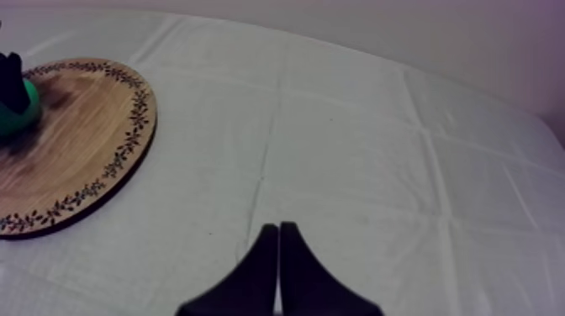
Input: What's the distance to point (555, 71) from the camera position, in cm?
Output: Approx. 58.4cm
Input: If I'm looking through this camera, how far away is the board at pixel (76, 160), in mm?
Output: Approx. 294mm
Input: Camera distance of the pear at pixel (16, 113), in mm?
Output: Approx. 269mm
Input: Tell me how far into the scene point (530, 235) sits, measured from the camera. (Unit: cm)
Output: Approx. 37.1cm
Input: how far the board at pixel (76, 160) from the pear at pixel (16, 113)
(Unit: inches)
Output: Approx. 3.9in
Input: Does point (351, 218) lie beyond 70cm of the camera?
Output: No
